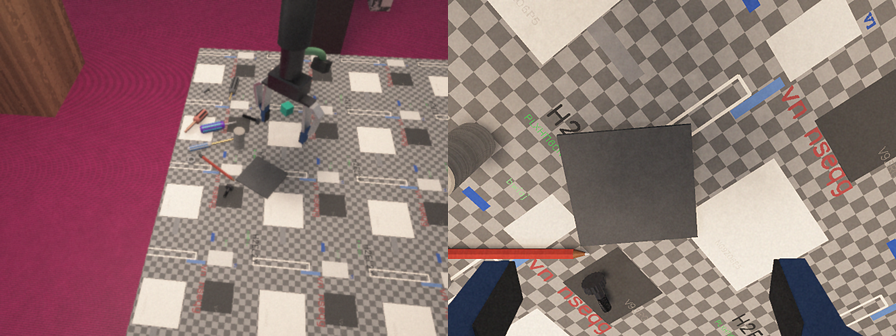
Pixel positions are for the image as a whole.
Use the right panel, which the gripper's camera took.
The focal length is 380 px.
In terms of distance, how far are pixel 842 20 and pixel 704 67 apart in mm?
90

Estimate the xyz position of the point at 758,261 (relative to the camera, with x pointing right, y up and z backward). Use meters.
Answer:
(0.072, -0.078, -0.313)

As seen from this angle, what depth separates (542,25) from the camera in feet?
0.768

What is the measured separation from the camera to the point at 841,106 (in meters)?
0.260

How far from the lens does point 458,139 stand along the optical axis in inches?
9.08

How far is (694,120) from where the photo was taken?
26.1 centimetres

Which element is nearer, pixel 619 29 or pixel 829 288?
pixel 619 29

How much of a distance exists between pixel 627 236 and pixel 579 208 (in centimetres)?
4.3

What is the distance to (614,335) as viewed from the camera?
13.52 inches

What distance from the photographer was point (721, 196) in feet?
0.941

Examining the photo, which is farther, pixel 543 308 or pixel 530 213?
pixel 543 308

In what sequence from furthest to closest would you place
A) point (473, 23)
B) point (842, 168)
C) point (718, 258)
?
point (718, 258), point (842, 168), point (473, 23)

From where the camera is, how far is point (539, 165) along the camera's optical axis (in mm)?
272

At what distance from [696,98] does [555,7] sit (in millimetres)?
104

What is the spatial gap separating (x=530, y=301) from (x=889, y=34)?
0.339m

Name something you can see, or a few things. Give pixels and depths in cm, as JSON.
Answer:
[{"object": "cylinder", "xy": [467, 152], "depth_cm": 22.9}, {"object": "bolt", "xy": [595, 288], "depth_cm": 29.8}, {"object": "tile", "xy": [630, 184], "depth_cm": 27.8}, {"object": "pencil", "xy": [514, 253], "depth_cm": 29.5}]

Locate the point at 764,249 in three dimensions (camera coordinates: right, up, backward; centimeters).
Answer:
(7.6, -6.7, -30.8)

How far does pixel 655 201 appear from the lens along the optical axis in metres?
0.284
